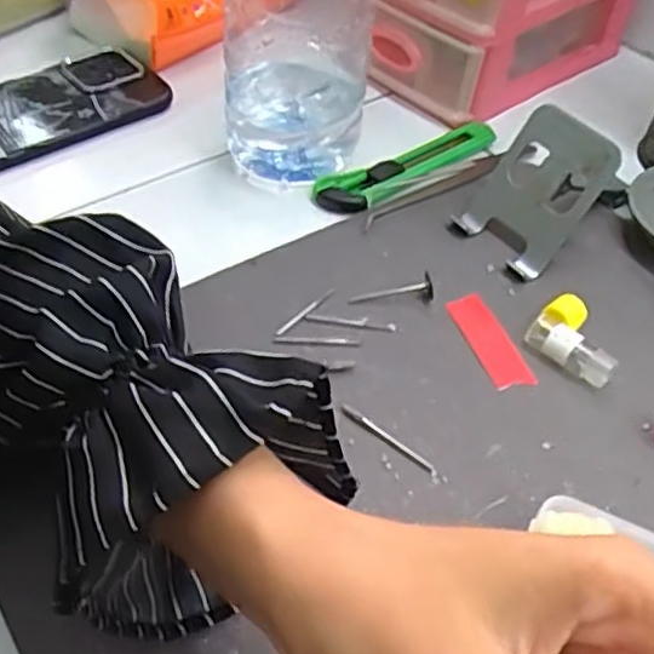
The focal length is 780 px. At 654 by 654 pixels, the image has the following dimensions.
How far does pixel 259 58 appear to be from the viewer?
484mm

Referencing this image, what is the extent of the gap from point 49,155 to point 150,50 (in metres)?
0.129

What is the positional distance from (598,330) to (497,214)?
0.088 metres

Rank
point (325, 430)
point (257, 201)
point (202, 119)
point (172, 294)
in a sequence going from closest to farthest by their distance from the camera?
point (325, 430) → point (172, 294) → point (257, 201) → point (202, 119)

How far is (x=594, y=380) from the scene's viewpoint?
0.384 metres

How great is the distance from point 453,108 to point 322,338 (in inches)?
8.75

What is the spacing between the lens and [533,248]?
44.0 centimetres

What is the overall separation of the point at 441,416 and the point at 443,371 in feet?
0.093

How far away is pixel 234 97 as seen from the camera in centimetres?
48.4

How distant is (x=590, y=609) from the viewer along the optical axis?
0.171 m

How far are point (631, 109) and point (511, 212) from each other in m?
0.170

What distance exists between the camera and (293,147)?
481mm

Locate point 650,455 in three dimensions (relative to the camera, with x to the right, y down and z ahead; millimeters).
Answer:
(146, 59, 366)

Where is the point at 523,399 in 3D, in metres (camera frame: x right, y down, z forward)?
(0.093, 0.035, 0.379)

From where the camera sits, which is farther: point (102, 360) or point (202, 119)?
point (202, 119)

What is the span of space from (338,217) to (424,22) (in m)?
0.139

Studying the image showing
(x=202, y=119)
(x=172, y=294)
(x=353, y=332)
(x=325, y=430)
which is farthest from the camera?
(x=202, y=119)

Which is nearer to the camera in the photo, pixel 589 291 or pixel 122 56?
pixel 589 291

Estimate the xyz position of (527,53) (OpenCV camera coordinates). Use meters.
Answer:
(0.140, -0.192, 0.573)

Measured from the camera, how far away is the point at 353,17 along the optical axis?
0.460 meters

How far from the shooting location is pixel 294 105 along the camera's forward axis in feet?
1.575

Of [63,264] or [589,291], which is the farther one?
[589,291]

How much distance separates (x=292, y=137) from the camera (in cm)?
47.7
